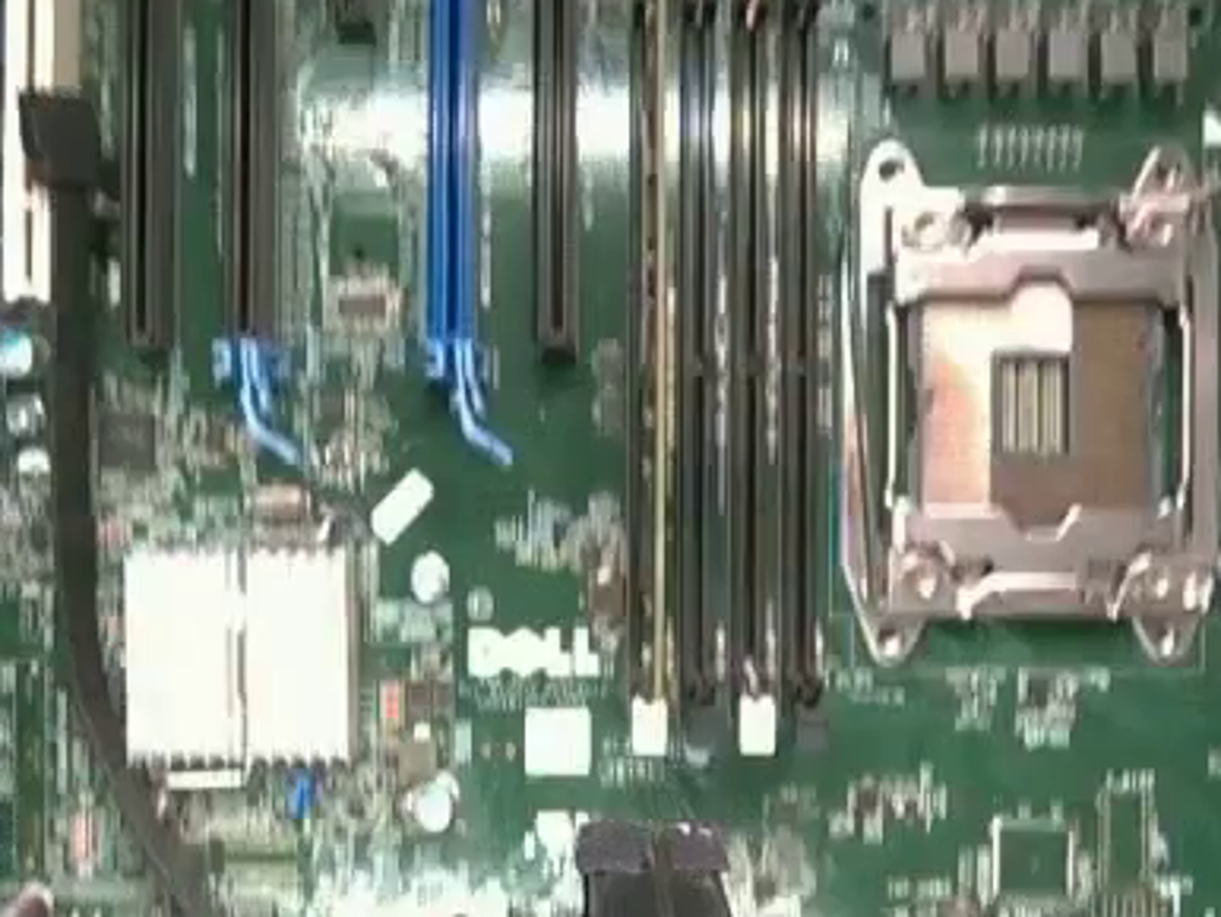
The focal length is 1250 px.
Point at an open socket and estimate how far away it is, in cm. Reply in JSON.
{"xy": [1035, 403], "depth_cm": 24.9}
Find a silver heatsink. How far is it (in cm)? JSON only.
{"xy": [238, 646], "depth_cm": 24.6}
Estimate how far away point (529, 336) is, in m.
0.253
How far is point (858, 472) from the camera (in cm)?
25.0
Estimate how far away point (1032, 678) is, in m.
0.252
